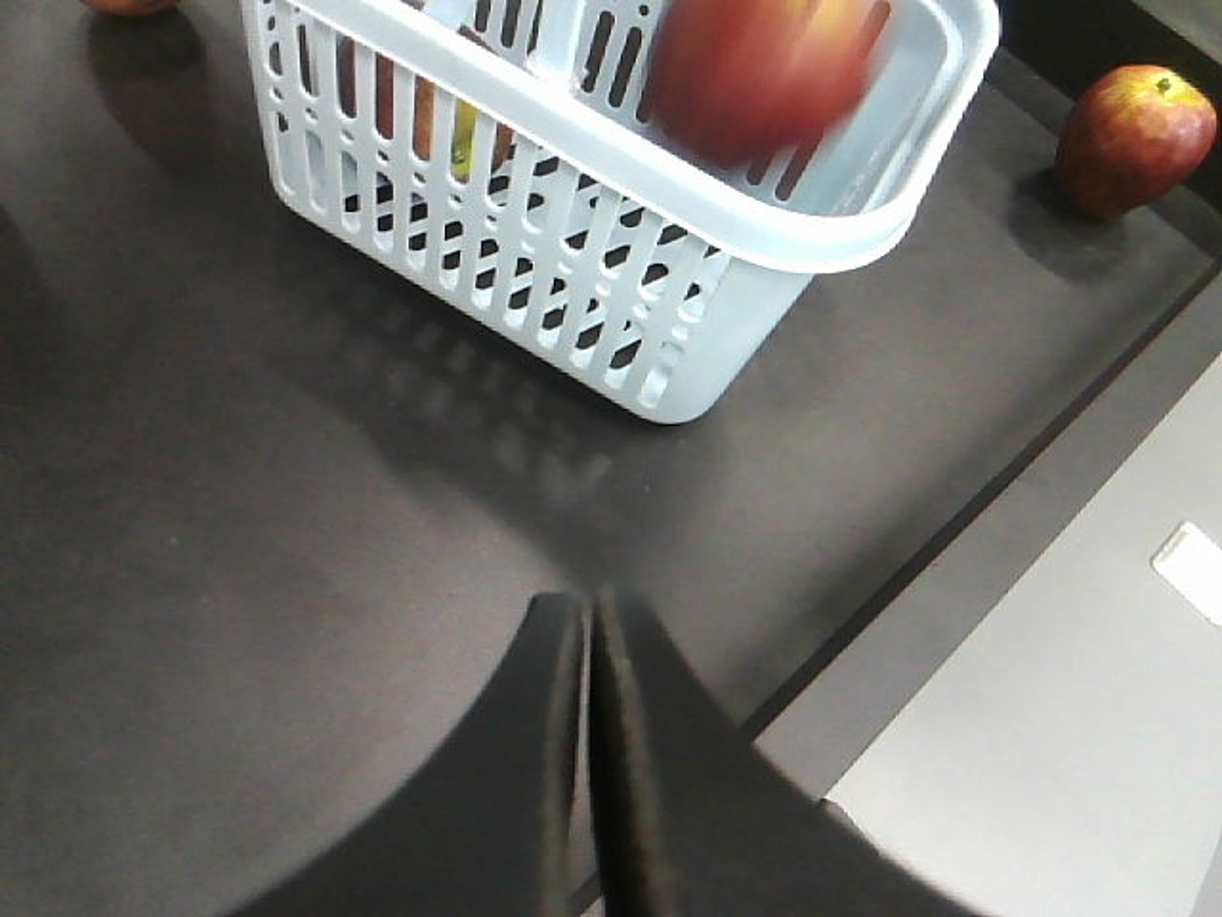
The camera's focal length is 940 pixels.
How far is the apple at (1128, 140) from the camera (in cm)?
51.0
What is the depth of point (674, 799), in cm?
7.3
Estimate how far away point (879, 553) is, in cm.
39.9
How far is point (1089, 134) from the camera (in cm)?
52.6
